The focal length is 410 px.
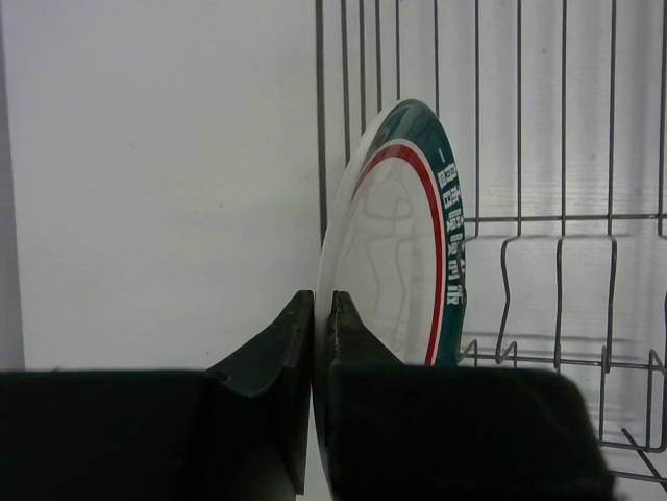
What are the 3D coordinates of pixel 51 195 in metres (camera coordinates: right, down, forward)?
(-0.321, -0.068, 0.454)

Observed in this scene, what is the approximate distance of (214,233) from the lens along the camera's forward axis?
39.9 centimetres

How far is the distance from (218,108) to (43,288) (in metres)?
0.302

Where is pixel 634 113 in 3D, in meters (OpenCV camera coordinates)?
(0.218, -0.104, 0.294)

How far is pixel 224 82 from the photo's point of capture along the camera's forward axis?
38.3cm

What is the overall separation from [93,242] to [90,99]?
0.500 feet

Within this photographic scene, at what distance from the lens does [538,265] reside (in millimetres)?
320

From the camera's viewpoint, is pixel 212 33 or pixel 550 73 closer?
pixel 550 73

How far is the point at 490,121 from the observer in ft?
1.054

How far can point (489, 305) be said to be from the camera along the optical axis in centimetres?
33.3

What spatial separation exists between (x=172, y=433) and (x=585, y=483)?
0.107 ft

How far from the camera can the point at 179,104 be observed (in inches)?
15.69

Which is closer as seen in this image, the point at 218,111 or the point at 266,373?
the point at 266,373

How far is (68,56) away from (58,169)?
0.395 feet

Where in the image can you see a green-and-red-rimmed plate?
(400,262)

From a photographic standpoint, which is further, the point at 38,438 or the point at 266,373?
the point at 266,373

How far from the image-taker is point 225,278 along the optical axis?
40.0 centimetres

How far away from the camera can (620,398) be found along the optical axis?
0.311 metres
